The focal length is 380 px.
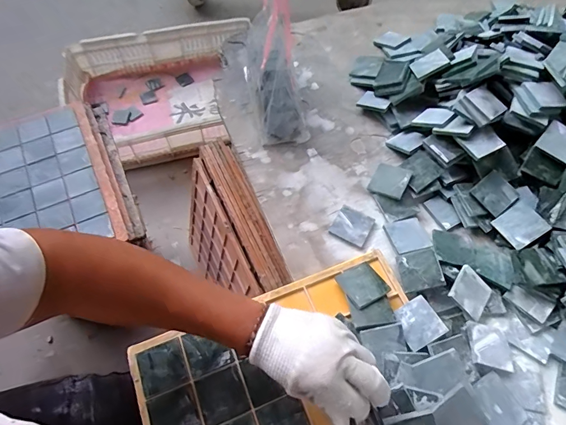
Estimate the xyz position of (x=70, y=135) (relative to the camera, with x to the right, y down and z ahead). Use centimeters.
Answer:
(-35.9, -13.0, 63.8)

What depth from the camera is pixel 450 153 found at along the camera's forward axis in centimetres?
52.2

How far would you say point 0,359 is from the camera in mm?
810

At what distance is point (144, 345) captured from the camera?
0.427 metres

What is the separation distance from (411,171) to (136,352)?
0.423 metres

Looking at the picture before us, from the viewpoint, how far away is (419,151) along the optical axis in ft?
1.787

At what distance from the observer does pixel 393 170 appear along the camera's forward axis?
54.5 centimetres

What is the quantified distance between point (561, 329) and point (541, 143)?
0.236 metres

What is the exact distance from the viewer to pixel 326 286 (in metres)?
0.474

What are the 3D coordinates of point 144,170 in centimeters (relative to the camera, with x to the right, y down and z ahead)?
(-38.4, -11.5, 104.4)

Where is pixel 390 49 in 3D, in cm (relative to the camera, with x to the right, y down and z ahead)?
(18.7, -28.5, 65.8)

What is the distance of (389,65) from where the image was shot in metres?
0.608

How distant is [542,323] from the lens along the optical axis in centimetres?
44.1

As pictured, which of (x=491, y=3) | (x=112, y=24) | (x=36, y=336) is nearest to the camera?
(x=491, y=3)

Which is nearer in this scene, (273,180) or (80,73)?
(273,180)

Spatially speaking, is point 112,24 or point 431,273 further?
point 112,24

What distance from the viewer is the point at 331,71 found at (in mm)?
639

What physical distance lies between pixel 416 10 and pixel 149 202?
2.554 feet

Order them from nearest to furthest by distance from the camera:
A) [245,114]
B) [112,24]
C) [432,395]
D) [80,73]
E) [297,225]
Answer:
[432,395]
[297,225]
[245,114]
[80,73]
[112,24]

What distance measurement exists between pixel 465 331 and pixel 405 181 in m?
0.205

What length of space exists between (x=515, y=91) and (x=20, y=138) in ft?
2.448

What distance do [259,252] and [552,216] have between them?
0.421 m

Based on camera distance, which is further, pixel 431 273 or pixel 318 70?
pixel 318 70
